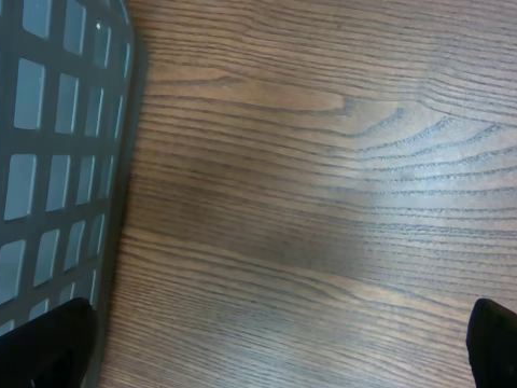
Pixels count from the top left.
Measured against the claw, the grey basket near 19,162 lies left.
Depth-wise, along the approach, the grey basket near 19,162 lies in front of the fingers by 0.06 metres.
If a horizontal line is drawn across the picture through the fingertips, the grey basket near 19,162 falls above it.
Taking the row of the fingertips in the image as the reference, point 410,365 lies below it.
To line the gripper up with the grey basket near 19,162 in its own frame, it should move 0.10 metres left and 0.02 metres up.
